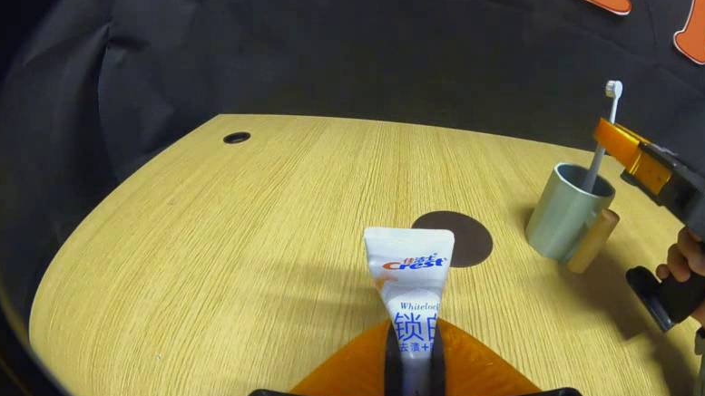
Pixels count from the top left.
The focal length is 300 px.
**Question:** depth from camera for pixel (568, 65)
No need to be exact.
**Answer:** 406 millimeters.

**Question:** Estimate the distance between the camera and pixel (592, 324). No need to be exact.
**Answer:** 196 millimeters.

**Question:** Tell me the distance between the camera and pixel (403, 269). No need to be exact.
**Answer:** 134 millimeters.

